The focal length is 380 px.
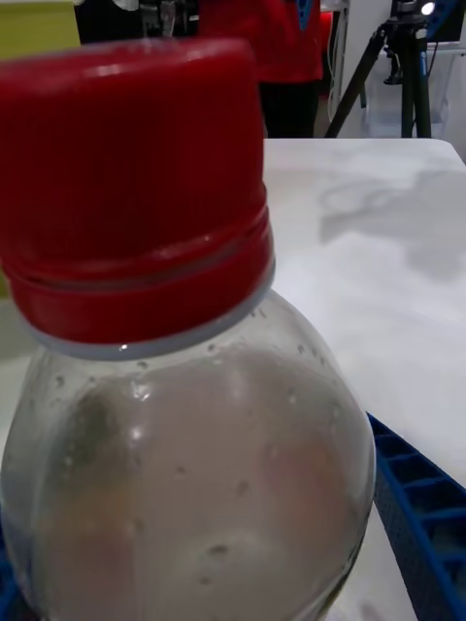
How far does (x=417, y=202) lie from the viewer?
488 millimetres

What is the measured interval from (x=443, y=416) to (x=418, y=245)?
8.89 inches

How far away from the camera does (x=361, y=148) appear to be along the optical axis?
2.209 ft

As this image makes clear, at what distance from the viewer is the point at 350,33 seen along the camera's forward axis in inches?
86.63

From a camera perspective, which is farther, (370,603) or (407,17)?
(407,17)

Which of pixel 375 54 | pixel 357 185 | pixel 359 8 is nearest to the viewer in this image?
pixel 357 185

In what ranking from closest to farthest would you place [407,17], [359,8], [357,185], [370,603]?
[370,603], [357,185], [407,17], [359,8]

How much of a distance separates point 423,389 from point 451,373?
28mm

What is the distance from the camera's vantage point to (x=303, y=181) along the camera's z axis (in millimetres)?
566

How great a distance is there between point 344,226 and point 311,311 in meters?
0.168

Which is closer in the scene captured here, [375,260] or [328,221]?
[375,260]

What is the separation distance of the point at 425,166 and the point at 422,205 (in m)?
0.150

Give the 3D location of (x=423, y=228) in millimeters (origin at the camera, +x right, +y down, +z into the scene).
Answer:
(220, -96, 434)

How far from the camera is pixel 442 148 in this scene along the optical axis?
0.644 meters

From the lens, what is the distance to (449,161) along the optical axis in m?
0.596

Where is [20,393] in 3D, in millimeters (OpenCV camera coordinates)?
(-154, 59, 277)

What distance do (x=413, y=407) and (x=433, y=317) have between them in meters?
0.100

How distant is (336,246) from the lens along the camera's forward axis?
0.414 metres

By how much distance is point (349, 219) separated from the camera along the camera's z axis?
461 millimetres

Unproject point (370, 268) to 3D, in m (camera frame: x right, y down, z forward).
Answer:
(0.137, -0.044, 0.377)

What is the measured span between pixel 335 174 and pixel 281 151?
148mm

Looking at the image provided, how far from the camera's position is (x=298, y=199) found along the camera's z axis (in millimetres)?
516

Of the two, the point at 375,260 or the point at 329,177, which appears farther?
the point at 329,177
